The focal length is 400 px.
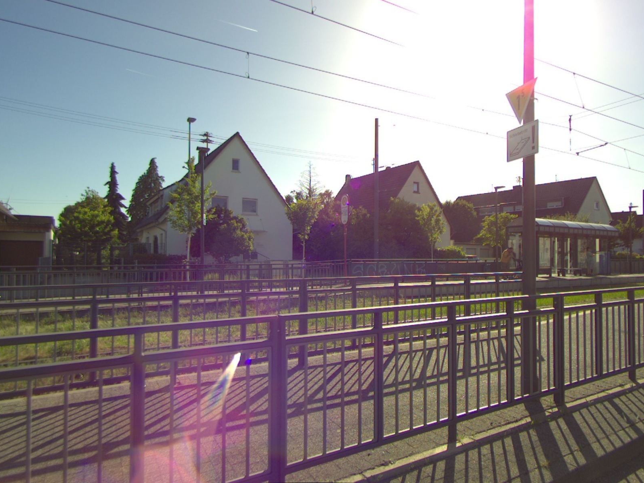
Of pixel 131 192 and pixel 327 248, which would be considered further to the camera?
pixel 131 192

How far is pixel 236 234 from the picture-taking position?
24301 mm

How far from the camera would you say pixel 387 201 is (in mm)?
36063

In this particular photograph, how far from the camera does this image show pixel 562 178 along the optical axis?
58.4 meters

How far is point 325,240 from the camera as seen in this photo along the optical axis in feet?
109

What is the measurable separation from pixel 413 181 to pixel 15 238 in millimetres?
32011

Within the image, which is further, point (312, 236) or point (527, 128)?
point (312, 236)

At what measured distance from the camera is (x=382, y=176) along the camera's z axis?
132 feet

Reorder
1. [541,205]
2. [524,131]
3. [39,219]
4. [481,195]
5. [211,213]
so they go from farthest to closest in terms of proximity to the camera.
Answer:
[481,195] > [541,205] > [39,219] > [211,213] > [524,131]

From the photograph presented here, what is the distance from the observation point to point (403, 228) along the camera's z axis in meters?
34.5

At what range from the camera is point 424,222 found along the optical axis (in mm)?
27133

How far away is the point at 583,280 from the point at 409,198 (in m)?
18.9

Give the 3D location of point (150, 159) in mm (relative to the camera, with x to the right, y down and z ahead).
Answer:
(-22348, -10314, 51395)

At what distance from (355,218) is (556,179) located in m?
43.7

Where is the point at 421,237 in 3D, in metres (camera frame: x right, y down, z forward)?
(7.70, -0.30, 30.82)

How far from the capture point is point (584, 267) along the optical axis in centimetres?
2480

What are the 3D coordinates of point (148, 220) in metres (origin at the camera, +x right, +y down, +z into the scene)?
(-12.61, -1.47, 28.56)

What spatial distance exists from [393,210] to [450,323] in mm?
22189

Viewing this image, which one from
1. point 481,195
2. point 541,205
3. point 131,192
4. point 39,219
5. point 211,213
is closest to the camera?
point 211,213

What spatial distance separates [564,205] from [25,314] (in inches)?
2372

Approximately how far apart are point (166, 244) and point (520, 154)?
25.5 meters

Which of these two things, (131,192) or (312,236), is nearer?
(312,236)

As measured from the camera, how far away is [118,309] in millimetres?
9296
